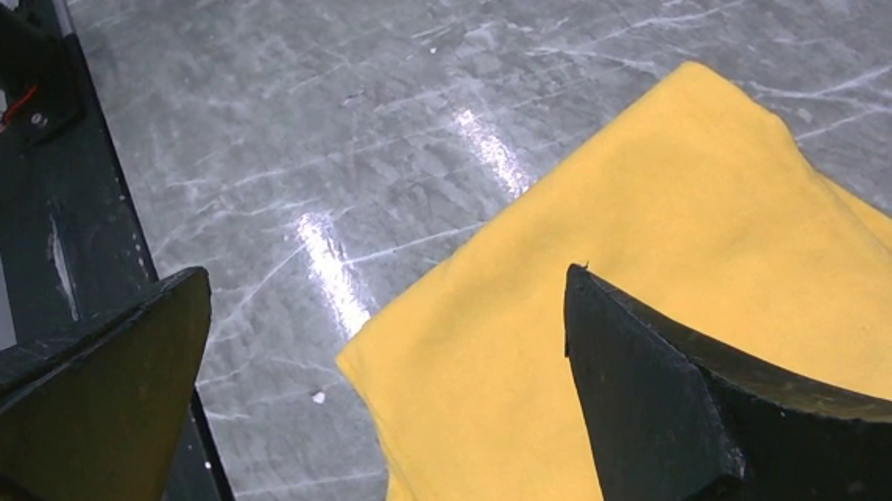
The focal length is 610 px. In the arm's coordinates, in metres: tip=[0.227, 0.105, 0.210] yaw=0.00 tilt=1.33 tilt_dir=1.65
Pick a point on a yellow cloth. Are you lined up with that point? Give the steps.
Yellow cloth: pixel (693, 203)
Going straight down, the gripper lands at: (515, 391)
Error right in the image ~ 0.095 m
Error up in the image ~ 0.083 m
Image right, in the arm's axes = (cos(yaw), sin(yaw)) = (cos(0.00), sin(0.00)) = (1.000, 0.000)
Image up, in the arm's axes = (-sin(yaw), cos(yaw)) = (0.000, 1.000)
Move = error right * image right + error up * image up = 0.095 * (1.000, 0.000) + 0.083 * (0.000, 1.000) = (0.095, 0.083) m
Goal = tip + move = (0.227, 0.105) + (0.095, 0.083) = (0.322, 0.188) m
Length of the move = sqrt(0.095**2 + 0.083**2) = 0.126 m
Lined up (within 0.02 m)? 0.126 >= 0.02, so no
